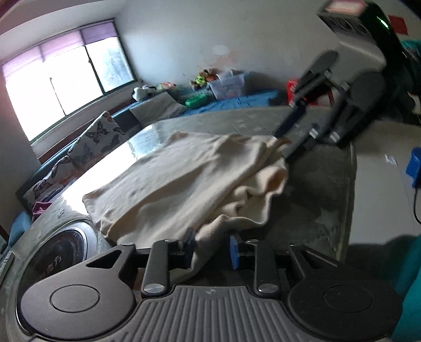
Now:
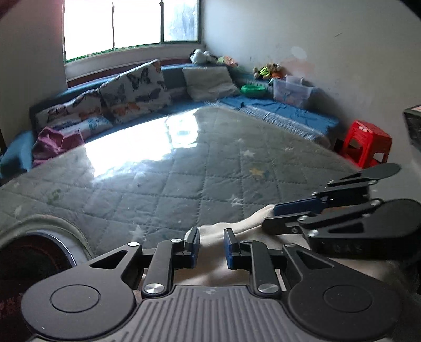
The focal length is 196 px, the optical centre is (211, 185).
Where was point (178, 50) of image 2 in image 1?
[121, 95]
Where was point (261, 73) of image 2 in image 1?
[197, 82]
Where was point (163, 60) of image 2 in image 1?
[111, 109]
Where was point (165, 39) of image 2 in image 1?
[106, 90]
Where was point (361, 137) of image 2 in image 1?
hidden
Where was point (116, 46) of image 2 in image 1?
[67, 113]
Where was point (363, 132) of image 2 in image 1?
hidden
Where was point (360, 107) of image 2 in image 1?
[291, 68]
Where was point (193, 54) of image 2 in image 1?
[134, 93]
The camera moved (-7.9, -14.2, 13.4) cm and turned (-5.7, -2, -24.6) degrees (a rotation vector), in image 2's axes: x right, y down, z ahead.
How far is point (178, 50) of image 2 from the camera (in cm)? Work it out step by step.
Same point in image 1: (121, 95)
Lens distortion: too large to triangulate
Depth by eye ~ 228.7 cm
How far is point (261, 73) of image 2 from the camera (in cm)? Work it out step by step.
Same point in image 1: (197, 82)
Lens distortion: too large to triangulate
Depth by eye ~ 192.7 cm
